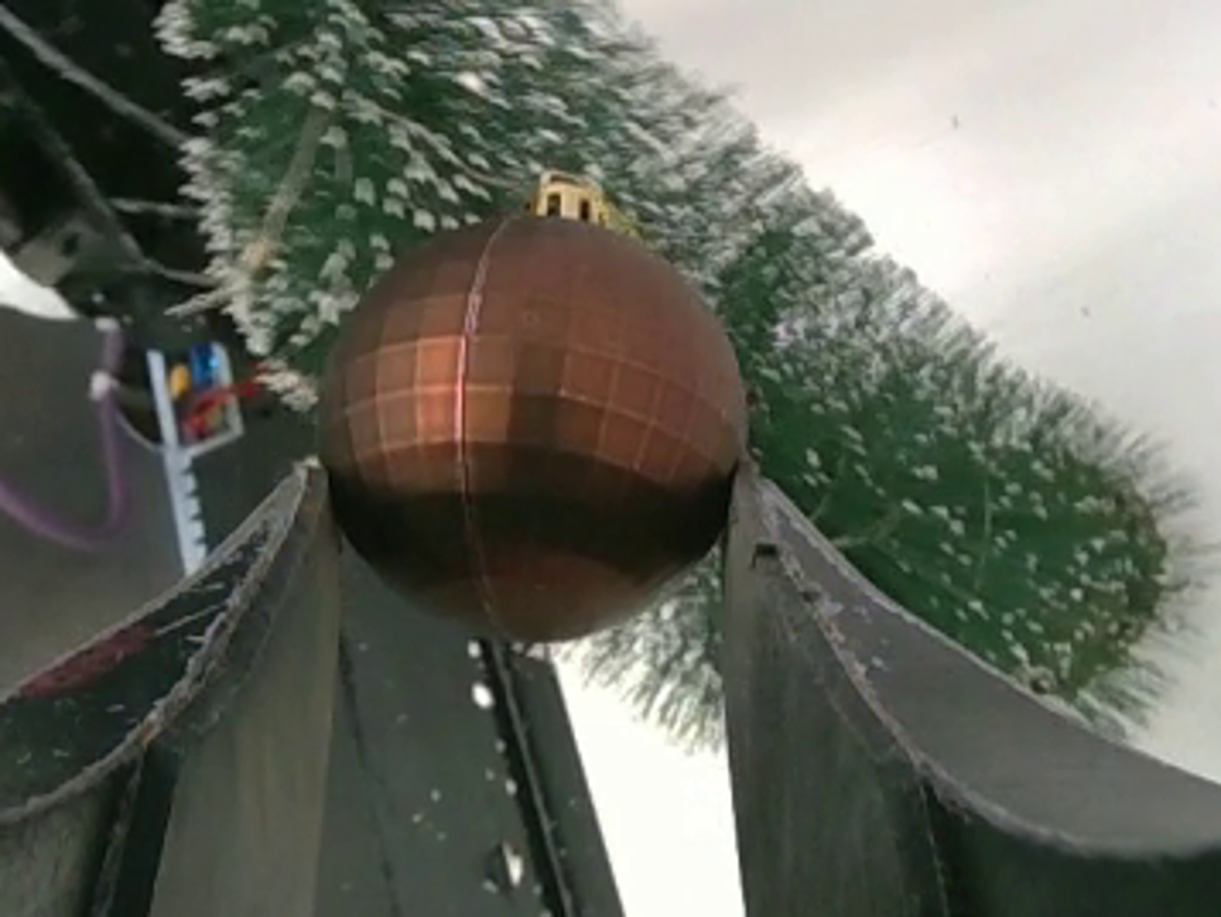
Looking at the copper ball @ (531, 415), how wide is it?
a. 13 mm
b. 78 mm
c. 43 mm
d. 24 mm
c
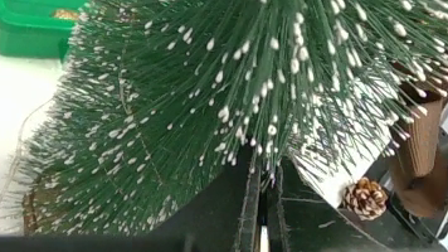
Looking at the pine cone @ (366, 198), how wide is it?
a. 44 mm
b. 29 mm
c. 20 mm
a
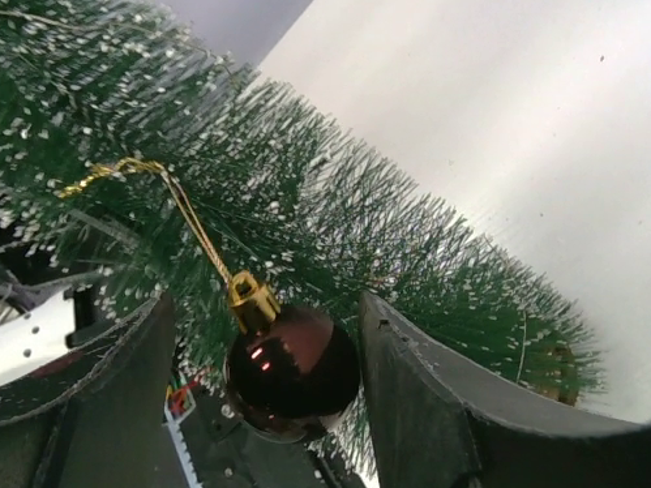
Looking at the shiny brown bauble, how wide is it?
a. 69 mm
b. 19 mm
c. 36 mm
c
